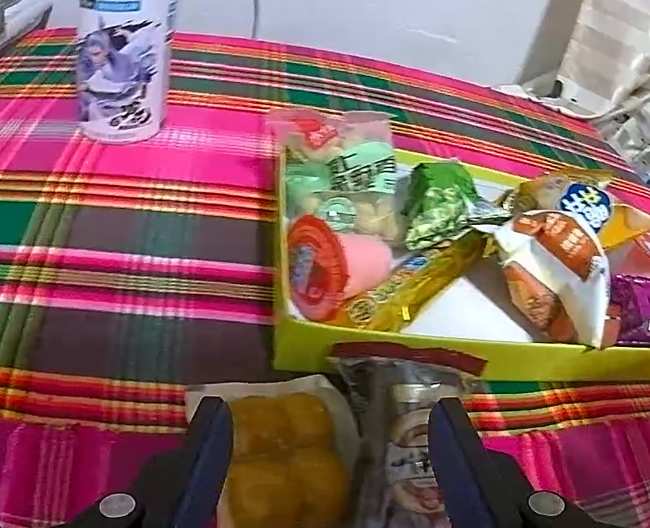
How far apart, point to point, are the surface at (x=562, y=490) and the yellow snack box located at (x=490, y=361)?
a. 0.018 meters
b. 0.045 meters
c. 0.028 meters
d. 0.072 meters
d
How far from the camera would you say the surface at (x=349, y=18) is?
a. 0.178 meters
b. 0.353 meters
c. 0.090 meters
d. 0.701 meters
d
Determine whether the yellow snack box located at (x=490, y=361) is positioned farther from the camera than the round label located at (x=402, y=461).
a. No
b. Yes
b
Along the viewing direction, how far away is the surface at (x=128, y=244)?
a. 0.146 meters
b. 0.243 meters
b
